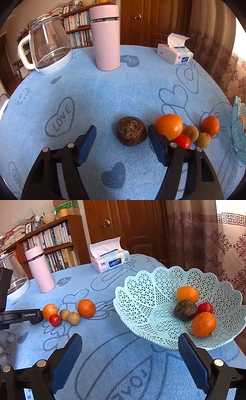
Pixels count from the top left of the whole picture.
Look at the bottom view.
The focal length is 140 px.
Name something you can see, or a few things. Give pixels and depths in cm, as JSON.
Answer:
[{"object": "dark fruit", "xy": [185, 310], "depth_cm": 20.4}, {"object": "light-blue lattice fruit basket", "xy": [144, 295], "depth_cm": 26.7}]

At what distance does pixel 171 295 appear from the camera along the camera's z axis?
27.4 centimetres

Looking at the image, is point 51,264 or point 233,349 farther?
point 51,264

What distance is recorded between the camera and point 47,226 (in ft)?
3.38

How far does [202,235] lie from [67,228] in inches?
44.97

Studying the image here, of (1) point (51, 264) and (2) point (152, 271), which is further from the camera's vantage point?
(1) point (51, 264)

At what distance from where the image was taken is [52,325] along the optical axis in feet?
0.84

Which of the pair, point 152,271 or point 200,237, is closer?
point 152,271

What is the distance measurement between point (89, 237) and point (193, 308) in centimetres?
135.1

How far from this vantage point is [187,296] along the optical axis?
232 millimetres

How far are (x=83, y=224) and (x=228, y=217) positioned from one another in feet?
4.18

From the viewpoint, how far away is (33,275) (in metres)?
0.40

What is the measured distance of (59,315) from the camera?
0.876ft

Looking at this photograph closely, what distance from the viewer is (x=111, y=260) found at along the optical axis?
0.46m

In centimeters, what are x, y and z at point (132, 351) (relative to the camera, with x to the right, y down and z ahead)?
(1.3, 7.4, 18.6)

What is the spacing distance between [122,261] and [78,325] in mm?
309

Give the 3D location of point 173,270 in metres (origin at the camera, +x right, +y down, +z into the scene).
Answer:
(0.110, -0.063, 0.281)

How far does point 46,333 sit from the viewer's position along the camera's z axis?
0.25 m
